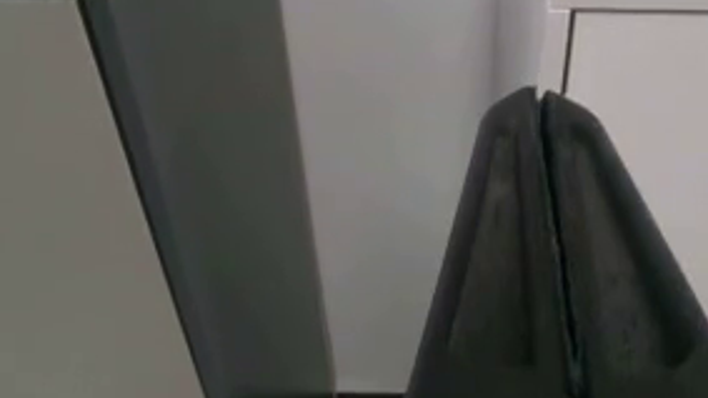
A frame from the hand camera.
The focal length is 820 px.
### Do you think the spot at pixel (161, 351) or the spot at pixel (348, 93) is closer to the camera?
The spot at pixel (161, 351).

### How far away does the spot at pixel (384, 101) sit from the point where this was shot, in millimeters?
About 719 millimeters.

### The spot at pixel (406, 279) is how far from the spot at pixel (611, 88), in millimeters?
About 542 millimeters.

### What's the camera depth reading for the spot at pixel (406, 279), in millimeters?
About 878 millimeters.

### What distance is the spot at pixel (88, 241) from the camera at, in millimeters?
About 444 millimeters.

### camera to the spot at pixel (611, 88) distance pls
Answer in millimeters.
About 357 millimeters.

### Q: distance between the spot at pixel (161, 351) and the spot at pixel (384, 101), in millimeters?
About 308 millimeters.

